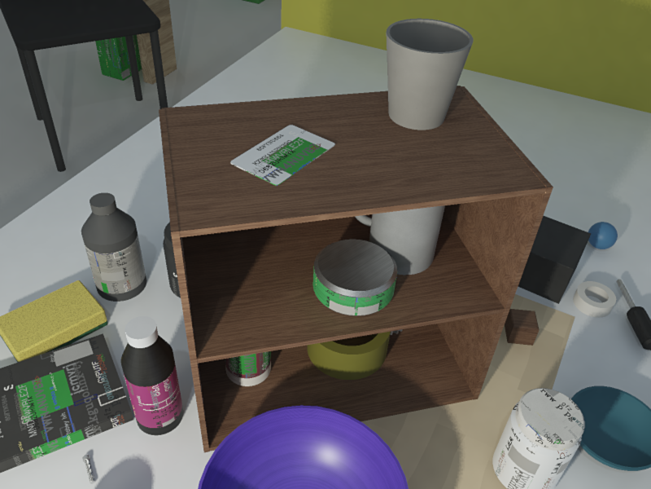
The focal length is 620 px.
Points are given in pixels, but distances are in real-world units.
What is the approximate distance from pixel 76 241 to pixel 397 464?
58.7 cm

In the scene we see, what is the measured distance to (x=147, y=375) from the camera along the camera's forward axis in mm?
616

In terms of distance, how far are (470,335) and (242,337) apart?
28.4 cm

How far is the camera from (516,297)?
875mm

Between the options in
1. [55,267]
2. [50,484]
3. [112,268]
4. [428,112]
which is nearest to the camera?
[428,112]

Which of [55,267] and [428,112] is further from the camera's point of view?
[55,267]

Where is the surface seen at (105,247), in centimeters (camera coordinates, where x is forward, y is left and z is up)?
(76.9, 27.4, -0.4)

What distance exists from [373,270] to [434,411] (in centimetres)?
21.6

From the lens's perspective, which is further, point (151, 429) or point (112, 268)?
point (112, 268)

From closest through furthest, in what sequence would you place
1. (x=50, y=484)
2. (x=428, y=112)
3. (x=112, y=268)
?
(x=428, y=112) < (x=50, y=484) < (x=112, y=268)

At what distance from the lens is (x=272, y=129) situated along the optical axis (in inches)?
23.09

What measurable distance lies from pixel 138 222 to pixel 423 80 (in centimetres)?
56.4

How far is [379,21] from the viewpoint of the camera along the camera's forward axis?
1455 millimetres

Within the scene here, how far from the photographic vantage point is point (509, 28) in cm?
133.7

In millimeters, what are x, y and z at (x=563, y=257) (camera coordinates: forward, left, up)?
(843, -325, -17)

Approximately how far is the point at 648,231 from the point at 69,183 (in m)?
0.955

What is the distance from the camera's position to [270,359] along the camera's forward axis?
73.9 centimetres

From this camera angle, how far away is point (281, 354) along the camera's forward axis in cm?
77.1

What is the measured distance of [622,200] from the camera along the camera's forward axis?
1069 mm

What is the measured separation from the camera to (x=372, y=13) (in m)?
1.451

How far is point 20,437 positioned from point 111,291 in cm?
22.1

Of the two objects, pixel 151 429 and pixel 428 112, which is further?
pixel 151 429

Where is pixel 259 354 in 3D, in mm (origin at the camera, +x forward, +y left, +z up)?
(702, 74, -124)
